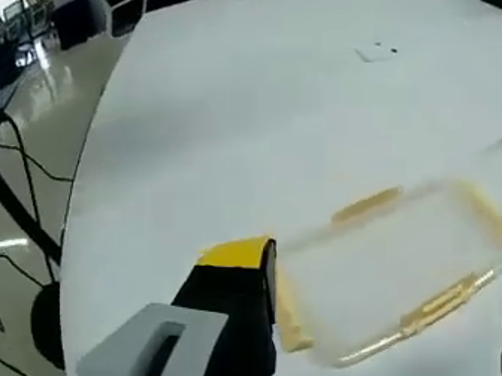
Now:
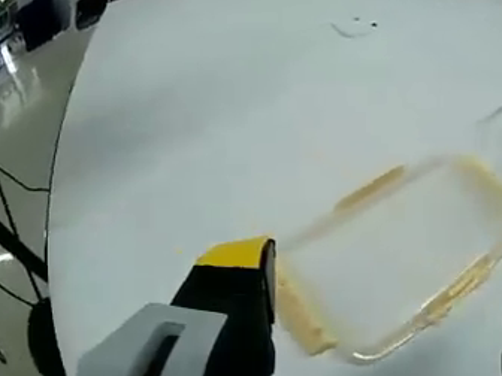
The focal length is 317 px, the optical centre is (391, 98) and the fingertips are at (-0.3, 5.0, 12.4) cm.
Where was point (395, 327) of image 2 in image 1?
[373, 333]
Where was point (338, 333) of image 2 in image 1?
[315, 333]
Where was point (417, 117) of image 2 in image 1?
[423, 142]
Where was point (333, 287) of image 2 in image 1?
[319, 292]
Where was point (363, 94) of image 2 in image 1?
[375, 117]
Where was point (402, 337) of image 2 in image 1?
[378, 344]
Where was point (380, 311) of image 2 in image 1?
[360, 317]
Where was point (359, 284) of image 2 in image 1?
[344, 291]
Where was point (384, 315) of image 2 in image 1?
[364, 320]
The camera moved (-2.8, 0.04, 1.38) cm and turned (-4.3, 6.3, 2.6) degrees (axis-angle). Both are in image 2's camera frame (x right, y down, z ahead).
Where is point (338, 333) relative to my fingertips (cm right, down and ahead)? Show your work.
Same point in image 1: (315, 333)
Lens distortion: large, but it mostly cancels out here
Corrected for the turn = (315, 333) rotated by (4.3, -6.3, -2.6) degrees = (292, 308)
Shift in x = 292 - 338 = -46 px
Pixels from centre = 292 - 391 = -99 px
Depth = (focal length · move right - pixels from centre · move ahead) / shift = (317 · (-2.8) - (-99) · 1.38) / (-46) = (-887.6 - (-136.62)) / (-46) = -750.98 / (-46) = 16.3 cm
Right of the camera ≈ -3.5 cm
Down from the camera ≈ 15.4 cm
Offset = (right, down, depth) - fingertips = (-3.5, 15.4, 16.3) - (-0.3, 5.0, 12.4) = (-3.2, 10.4, 3.9) cm
Between the fingers? no
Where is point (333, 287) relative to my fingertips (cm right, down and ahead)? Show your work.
Same point in image 1: (319, 292)
Lens distortion: large, but it mostly cancels out here
Corrected for the turn = (319, 292) rotated by (4.3, -6.3, -2.6) degrees = (294, 269)
Shift in x = 294 - 333 = -39 px
Pixels from centre = 294 - 391 = -97 px
Depth = (focal length · move right - pixels from centre · move ahead) / shift = (317 · (-2.8) - (-97) · 1.38) / (-39) = (-887.6 - (-133.86)) / (-39) = -753.74 / (-39) = 19.3 cm
Right of the camera ≈ -4.1 cm
Down from the camera ≈ 13.5 cm
Offset = (right, down, depth) - fingertips = (-4.1, 13.5, 19.3) - (-0.3, 5.0, 12.4) = (-3.8, 8.5, 6.9) cm
Between the fingers? no
